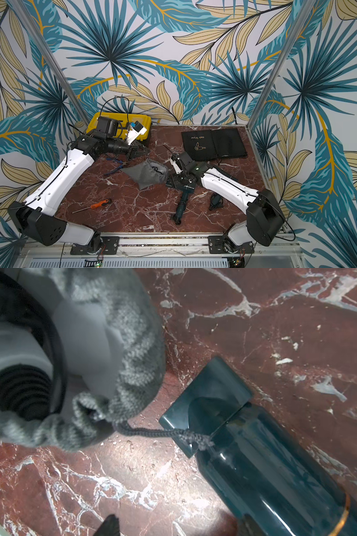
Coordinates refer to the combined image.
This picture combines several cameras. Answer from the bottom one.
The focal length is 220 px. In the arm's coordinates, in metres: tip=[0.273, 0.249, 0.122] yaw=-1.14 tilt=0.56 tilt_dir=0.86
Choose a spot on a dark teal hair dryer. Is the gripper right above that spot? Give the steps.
Dark teal hair dryer: at (276, 478)
Where the gripper would land: (201, 480)
Offset right in the image ≈ 0.047 m
Offset up in the image ≈ 0.009 m
Image right, in the arm's axes = (cos(yaw), sin(yaw)) = (cos(-1.14), sin(-1.14)) = (0.418, -0.909)
Image up, in the arm's axes = (-sin(yaw), cos(yaw)) = (0.909, 0.418)
Move = offset right * image right + offset up * image up = 0.047 * (0.418, -0.909) + 0.009 * (0.909, 0.418) = (0.028, -0.039) m
Target = tip + move = (0.273, 0.249) + (0.028, -0.039) = (0.301, 0.210) m
Distance to move = sqrt(0.028^2 + (-0.039)^2) = 0.048 m
Lined up (within 0.02 m)? 0.048 >= 0.02, so no
